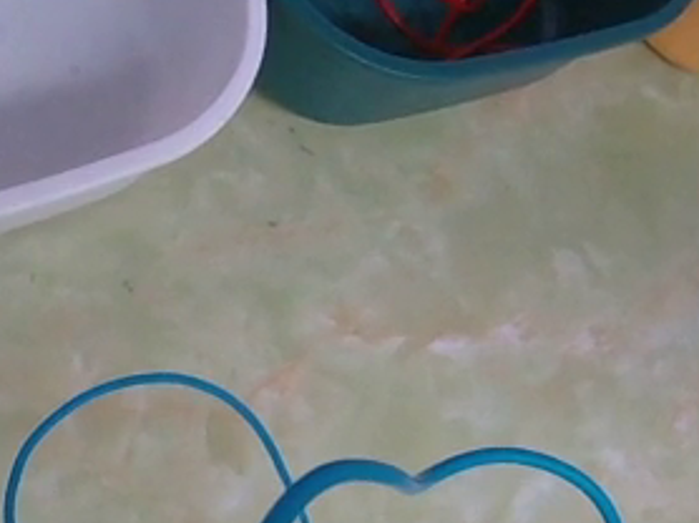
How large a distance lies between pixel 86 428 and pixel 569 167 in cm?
20.2

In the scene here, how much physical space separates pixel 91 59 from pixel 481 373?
164 millimetres

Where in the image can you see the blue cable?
(144, 380)

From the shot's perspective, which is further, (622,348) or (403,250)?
(622,348)

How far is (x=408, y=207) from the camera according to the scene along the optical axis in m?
0.345

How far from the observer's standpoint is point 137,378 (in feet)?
0.945

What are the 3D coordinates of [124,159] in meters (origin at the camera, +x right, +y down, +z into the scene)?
(-0.055, -0.025, 0.236)

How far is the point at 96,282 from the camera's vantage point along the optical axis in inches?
11.47

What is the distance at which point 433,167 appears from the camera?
354 mm

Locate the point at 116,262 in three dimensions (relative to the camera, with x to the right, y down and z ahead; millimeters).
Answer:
(-71, 0, 296)

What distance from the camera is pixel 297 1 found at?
0.883 ft

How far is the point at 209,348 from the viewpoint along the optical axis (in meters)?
0.301

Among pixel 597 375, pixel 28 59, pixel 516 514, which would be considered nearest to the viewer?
pixel 28 59

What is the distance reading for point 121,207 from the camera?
30.1 cm

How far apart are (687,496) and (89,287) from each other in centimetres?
21.6

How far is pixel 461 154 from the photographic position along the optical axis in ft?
1.181

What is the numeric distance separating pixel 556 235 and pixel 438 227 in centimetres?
4.7

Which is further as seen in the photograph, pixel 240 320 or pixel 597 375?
pixel 597 375
